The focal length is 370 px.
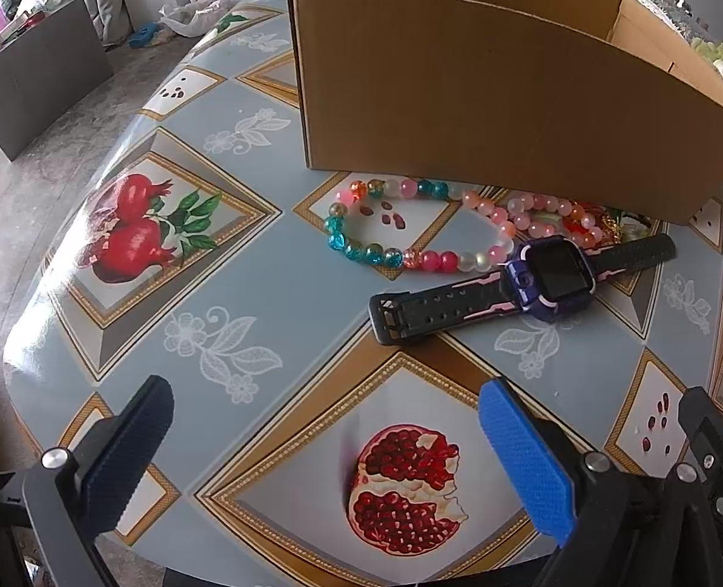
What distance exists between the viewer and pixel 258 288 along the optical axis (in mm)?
177

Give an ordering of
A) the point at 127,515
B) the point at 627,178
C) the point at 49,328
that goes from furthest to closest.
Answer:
the point at 627,178 → the point at 49,328 → the point at 127,515

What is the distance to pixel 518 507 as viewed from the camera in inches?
5.46

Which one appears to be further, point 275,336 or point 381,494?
point 275,336

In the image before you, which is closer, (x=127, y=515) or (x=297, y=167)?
(x=127, y=515)

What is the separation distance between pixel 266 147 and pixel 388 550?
235 millimetres

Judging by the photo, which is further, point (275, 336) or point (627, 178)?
point (627, 178)

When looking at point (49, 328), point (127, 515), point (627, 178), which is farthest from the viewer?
point (627, 178)

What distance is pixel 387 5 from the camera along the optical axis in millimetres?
128

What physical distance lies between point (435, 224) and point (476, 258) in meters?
0.032

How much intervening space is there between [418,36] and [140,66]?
1.506 metres

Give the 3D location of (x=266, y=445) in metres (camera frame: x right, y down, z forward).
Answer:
(-0.040, 0.066, 0.147)

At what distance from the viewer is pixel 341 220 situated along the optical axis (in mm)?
189

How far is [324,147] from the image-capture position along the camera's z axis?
0.666 feet

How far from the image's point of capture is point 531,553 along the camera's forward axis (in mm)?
131

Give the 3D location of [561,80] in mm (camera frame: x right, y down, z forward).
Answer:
(110, -110, 153)

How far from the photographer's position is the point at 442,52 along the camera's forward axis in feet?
0.490

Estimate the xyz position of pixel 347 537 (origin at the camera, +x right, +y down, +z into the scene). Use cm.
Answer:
(-0.3, 10.6, 13.7)

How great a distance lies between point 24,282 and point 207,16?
1188mm

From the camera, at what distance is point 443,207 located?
205 mm

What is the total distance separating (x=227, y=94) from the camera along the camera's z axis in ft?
0.806

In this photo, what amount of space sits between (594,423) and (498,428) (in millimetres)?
99

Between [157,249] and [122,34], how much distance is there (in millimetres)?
1845
